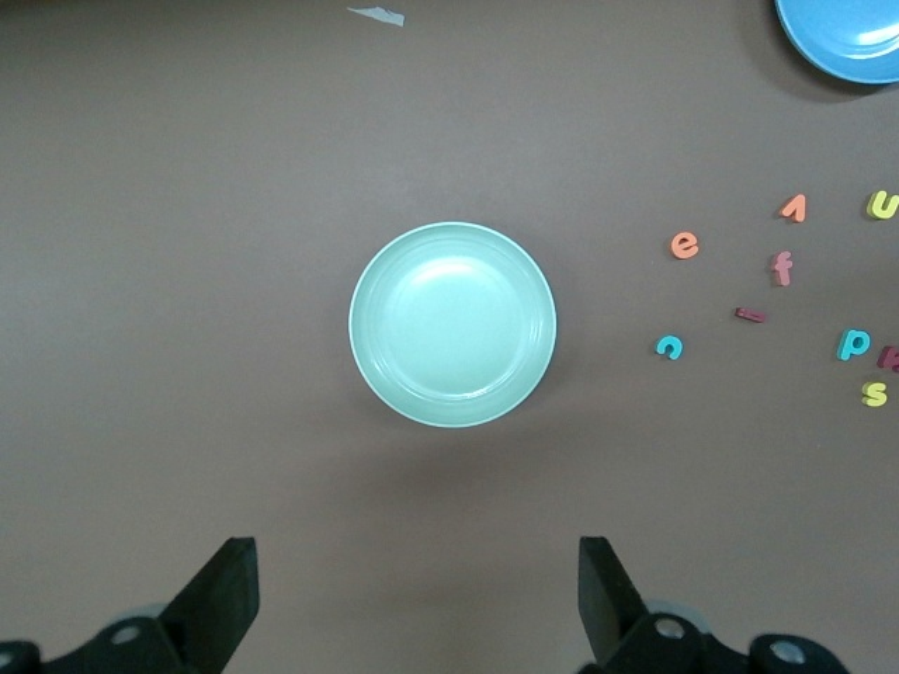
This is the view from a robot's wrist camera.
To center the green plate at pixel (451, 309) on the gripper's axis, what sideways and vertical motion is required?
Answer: 0.007 m right / 0.062 m up.
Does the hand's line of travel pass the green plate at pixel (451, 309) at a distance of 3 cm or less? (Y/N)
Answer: N.
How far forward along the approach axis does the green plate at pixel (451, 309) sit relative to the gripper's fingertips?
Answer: About 0.378 m.
